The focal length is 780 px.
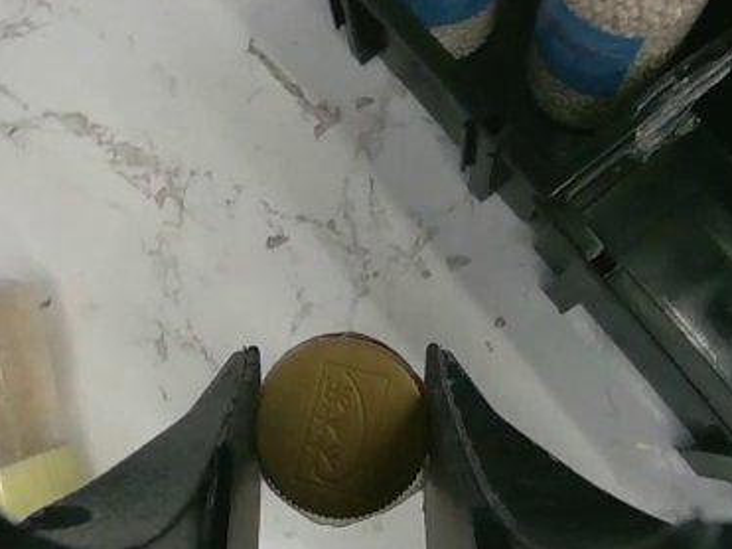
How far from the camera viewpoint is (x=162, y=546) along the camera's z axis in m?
0.069

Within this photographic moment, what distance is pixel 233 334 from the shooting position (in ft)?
1.178

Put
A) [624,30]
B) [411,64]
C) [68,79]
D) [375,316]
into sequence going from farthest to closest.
[68,79] → [375,316] → [411,64] → [624,30]

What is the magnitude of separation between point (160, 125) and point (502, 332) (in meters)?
0.193

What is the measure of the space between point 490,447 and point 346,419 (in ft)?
0.104

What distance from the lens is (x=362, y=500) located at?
0.393 feet

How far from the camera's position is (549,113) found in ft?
1.169

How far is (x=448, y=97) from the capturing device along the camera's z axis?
0.293m

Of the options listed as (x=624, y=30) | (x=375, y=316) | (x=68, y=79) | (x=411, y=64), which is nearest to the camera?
(x=624, y=30)

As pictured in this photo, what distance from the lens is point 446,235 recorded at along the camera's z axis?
362 millimetres

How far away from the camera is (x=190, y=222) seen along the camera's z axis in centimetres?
37.0

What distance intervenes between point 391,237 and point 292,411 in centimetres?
24.5

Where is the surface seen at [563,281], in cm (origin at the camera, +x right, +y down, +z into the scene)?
(7.9, 0.3, 31.3)

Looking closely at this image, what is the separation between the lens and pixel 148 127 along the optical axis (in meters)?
0.380

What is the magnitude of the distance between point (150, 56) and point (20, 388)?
0.174m

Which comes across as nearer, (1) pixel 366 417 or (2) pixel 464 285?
(1) pixel 366 417

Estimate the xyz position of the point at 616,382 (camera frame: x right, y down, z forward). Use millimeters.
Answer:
(112, 48, 345)

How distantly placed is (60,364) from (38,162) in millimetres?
101

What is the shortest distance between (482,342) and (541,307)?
0.104 feet

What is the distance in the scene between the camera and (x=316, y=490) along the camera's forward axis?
0.392ft

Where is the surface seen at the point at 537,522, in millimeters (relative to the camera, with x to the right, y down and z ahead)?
(16, 23, 71)

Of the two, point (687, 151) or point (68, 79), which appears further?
point (68, 79)
